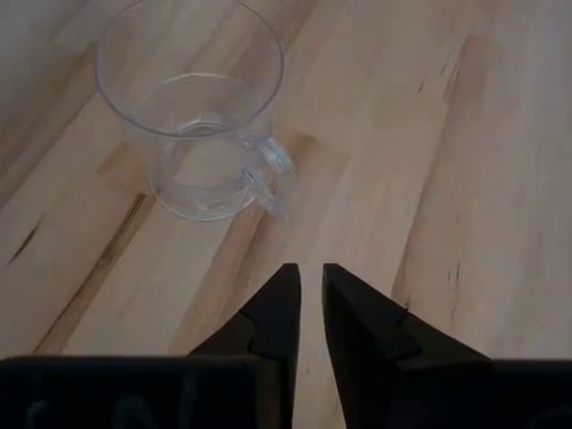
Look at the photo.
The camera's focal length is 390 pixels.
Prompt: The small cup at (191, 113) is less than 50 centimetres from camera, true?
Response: yes

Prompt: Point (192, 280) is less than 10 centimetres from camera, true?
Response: no

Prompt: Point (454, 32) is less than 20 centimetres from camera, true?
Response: no

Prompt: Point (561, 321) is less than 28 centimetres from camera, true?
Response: yes

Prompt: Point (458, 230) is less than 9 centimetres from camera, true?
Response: no

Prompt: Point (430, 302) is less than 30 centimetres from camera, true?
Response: yes

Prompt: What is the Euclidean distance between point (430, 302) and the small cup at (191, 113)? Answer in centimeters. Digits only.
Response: 17.5

